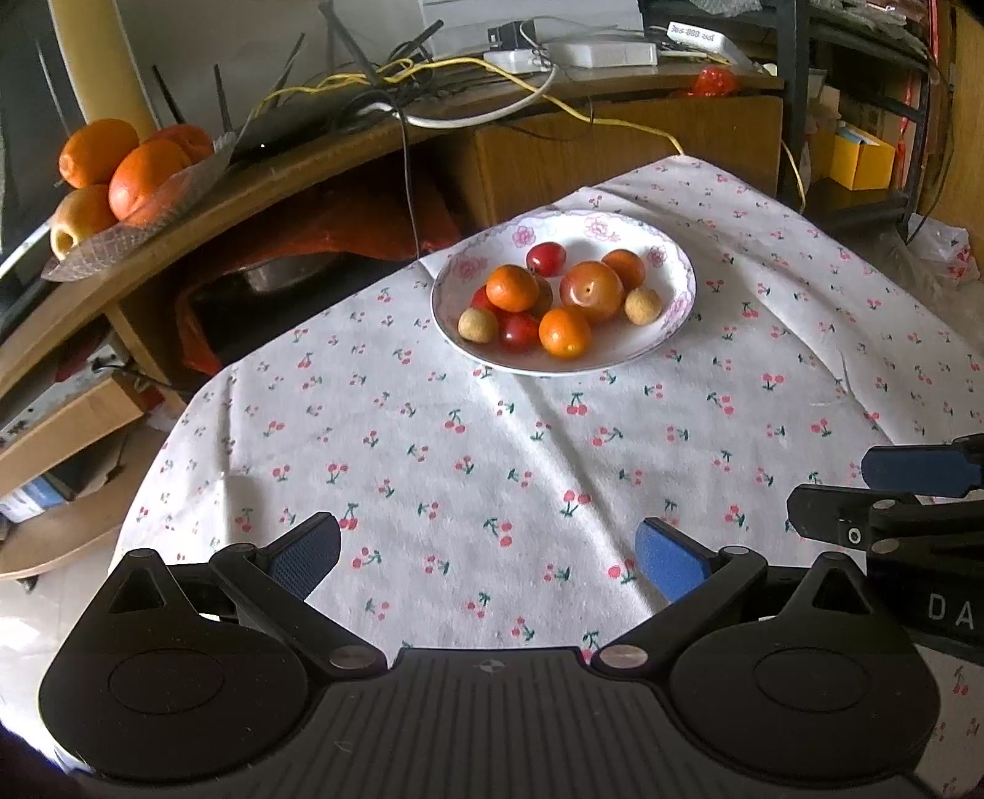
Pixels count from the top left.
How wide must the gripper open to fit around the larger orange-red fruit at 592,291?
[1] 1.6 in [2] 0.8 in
1

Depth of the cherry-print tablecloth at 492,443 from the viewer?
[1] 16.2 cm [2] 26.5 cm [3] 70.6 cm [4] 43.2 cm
2

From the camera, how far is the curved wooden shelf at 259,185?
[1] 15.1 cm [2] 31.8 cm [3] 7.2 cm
2

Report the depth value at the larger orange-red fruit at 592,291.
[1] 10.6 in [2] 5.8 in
1

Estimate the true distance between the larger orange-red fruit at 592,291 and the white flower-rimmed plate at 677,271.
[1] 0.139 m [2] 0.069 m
2

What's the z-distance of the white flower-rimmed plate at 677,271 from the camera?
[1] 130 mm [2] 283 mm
2

